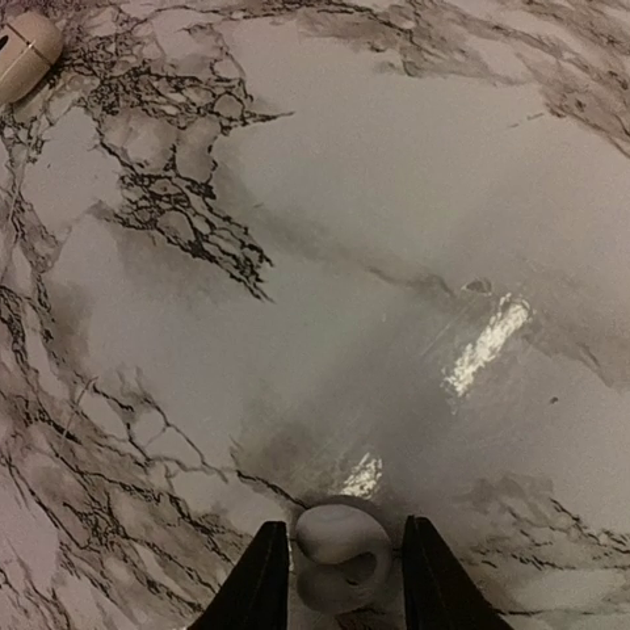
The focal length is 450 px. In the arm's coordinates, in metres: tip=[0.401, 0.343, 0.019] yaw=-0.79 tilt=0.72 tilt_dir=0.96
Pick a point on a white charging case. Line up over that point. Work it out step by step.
White charging case: pixel (19, 55)
Going straight down, the gripper lands at: (347, 540)
Gap right in the picture ≈ -0.140 m
Gap up in the picture ≈ 0.174 m
Picture right, in the arm's axes = (cos(yaw), sin(yaw)) = (cos(-0.79), sin(-0.79)) = (0.704, -0.710)
Picture up, in the arm's axes = (-sin(yaw), cos(yaw)) = (0.710, 0.704)
Move = gap right × picture right + gap up × picture up = -0.140 × (0.704, -0.710) + 0.174 × (0.710, 0.704) = (0.025, 0.222) m
New position = tip + move = (0.401, 0.343) + (0.025, 0.222) = (0.426, 0.565) m
Distance to move = √(0.025² + 0.222²) = 0.223 m
Already lined up (within 0.02 m)? 0.223 ≥ 0.02, so no
